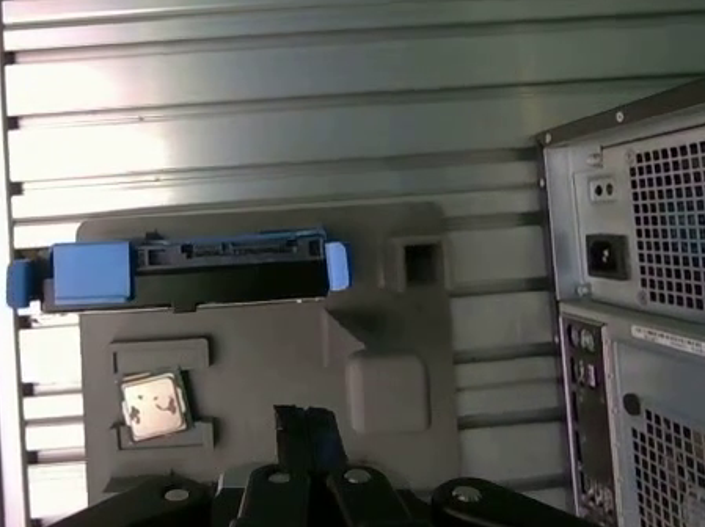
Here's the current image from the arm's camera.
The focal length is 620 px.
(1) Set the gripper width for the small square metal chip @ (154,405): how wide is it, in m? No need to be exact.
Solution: 0.04
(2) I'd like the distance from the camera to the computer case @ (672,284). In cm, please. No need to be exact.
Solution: 29
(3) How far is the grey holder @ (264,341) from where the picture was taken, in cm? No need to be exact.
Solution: 36
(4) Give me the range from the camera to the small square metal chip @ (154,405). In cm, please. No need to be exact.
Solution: 35
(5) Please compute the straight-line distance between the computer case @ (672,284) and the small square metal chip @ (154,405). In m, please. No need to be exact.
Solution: 0.27
